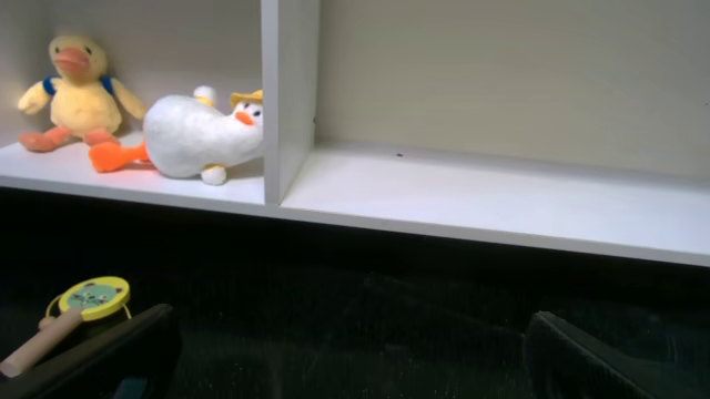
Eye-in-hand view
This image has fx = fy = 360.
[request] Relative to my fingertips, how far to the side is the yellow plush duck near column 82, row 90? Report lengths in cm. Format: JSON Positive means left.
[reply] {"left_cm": 31}
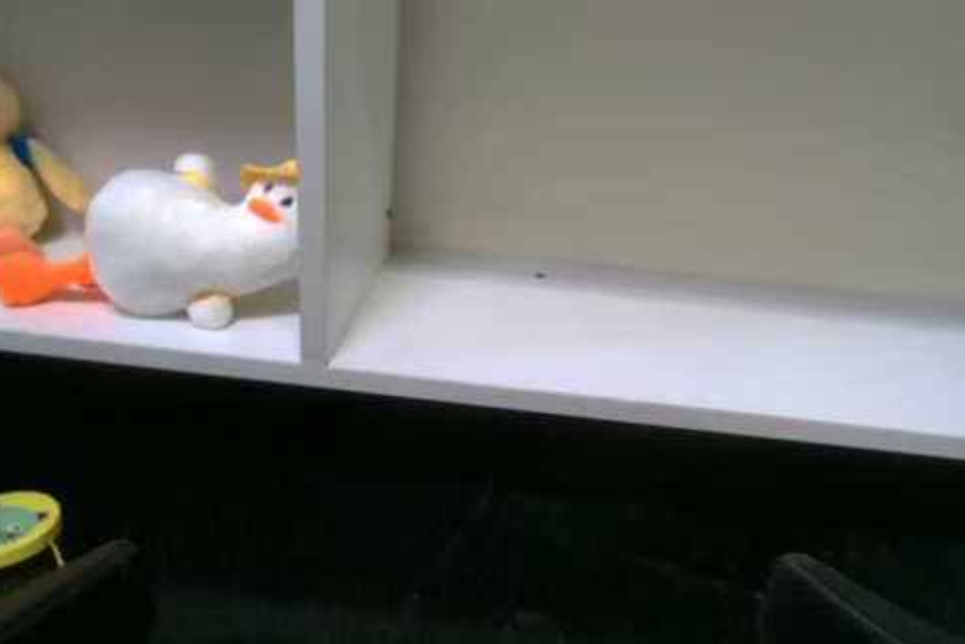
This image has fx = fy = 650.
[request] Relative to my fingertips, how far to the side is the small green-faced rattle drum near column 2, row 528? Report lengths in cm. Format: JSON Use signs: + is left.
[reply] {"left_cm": 22}
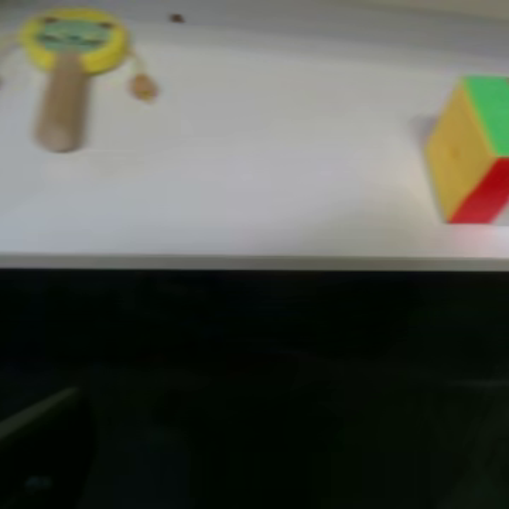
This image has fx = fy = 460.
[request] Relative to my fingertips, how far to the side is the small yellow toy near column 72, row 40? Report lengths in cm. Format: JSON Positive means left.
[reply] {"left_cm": 16}
